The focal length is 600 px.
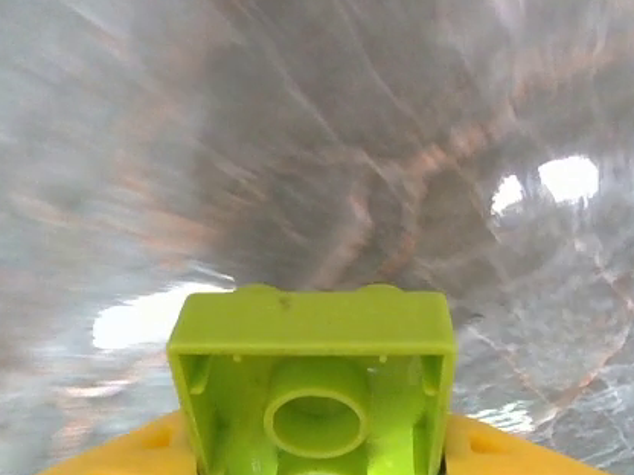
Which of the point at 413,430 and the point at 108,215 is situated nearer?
the point at 413,430

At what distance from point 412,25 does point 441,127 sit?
0.64 inches

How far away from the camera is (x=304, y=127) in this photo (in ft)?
0.31

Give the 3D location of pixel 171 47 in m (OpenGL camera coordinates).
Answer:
(-0.022, 0.029, -0.089)

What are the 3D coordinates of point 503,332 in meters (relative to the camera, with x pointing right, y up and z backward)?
(0.035, -0.018, -0.110)

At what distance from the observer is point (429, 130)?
3.66 inches

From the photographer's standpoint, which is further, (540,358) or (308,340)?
(540,358)

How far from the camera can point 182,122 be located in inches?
3.73

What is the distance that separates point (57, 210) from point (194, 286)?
2.7cm

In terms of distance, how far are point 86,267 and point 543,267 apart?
8.2 cm

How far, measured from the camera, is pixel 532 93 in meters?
0.09

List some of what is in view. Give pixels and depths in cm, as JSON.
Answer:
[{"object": "lime green oblong lego", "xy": [317, 433], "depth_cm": 7.8}]

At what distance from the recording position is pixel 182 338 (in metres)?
0.07

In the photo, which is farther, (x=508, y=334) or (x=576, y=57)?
(x=508, y=334)

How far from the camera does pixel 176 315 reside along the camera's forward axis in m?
0.11

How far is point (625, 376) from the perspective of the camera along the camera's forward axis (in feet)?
0.37

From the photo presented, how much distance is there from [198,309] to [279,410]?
0.057ft

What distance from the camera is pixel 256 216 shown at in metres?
0.10
